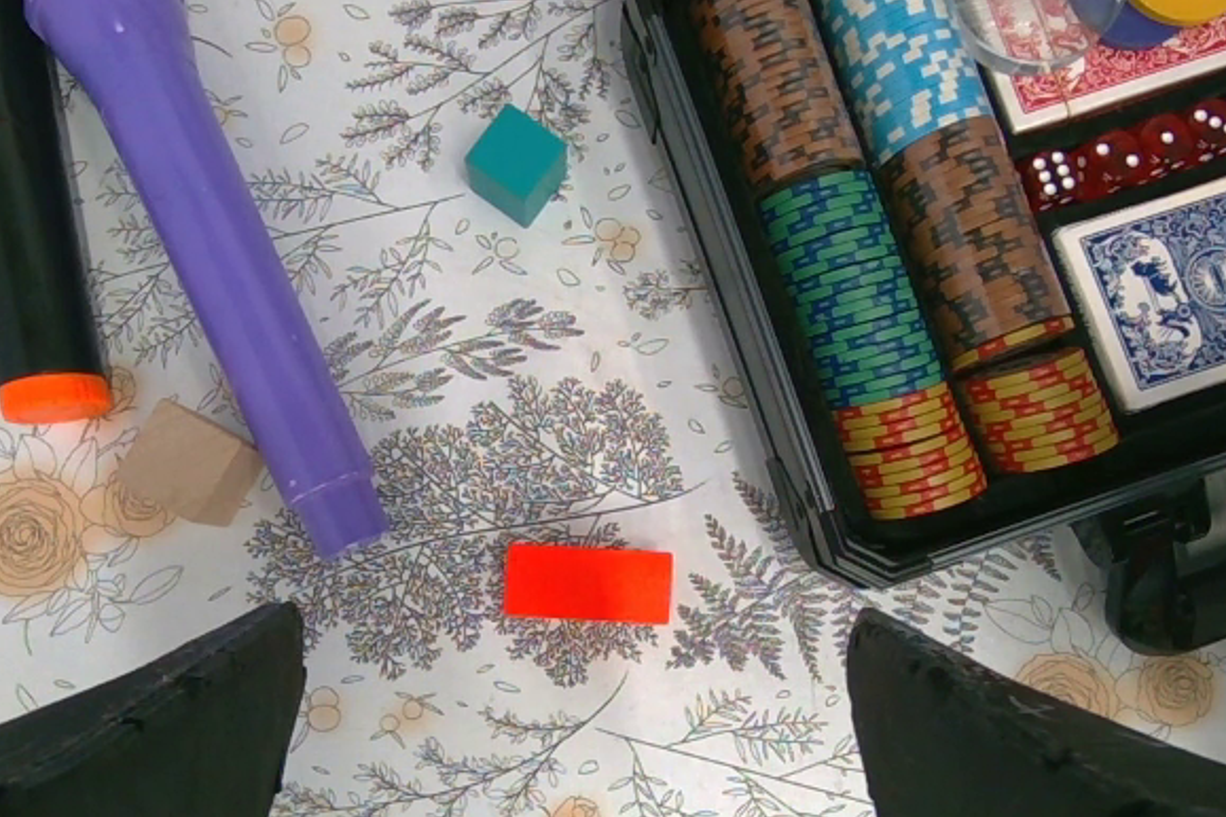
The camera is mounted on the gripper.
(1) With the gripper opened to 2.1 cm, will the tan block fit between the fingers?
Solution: no
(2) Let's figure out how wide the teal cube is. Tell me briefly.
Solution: Approximately 3 cm.
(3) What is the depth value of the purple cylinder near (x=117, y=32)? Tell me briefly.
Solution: Estimated at 28 cm.
